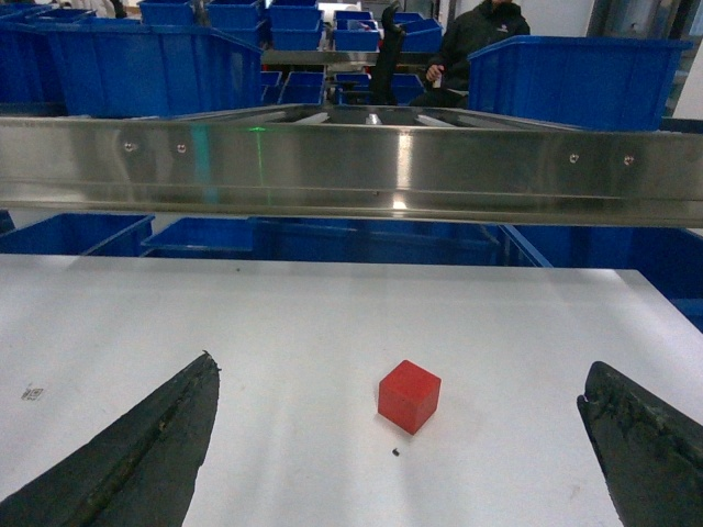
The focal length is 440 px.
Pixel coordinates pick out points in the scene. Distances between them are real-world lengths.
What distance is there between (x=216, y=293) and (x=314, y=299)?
0.112 meters

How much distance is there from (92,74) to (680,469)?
3.672 ft

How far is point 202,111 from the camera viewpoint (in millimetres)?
931

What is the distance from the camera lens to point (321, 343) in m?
0.430

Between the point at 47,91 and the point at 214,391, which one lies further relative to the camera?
the point at 47,91

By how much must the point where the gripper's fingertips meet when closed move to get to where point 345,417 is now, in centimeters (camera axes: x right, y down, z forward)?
(-2.1, 9.2, 24.9)

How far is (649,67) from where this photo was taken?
2.755 ft

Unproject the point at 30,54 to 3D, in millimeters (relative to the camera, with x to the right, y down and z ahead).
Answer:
(-692, -460, 916)

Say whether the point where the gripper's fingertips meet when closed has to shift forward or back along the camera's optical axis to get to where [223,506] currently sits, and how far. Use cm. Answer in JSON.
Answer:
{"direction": "forward", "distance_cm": 18.6}

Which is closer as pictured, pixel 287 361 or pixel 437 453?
pixel 437 453

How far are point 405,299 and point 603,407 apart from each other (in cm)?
40.7

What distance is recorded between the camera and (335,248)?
851 mm

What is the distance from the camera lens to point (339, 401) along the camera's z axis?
36.5 cm

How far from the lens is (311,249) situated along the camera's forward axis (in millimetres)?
854

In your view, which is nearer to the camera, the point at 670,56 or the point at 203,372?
the point at 203,372

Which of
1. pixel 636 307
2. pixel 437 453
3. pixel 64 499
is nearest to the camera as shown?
pixel 64 499

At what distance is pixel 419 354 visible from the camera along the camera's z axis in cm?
41.8

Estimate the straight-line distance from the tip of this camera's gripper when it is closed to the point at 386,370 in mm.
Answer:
303

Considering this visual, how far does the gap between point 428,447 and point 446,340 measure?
130 mm

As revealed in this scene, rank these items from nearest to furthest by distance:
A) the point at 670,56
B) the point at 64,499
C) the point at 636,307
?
the point at 64,499, the point at 636,307, the point at 670,56

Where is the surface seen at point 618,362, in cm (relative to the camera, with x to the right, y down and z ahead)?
(24.7, 8.5, 41.8)

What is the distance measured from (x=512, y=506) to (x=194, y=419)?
10.90 inches

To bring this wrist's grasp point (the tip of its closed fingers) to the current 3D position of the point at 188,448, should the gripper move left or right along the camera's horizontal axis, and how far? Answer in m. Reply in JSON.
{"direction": "left", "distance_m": 0.042}

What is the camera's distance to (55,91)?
3.192 ft

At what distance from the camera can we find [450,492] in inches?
11.78

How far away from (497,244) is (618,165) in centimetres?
40.8

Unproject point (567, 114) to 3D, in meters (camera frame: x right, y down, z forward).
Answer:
(0.419, -0.323, 0.887)
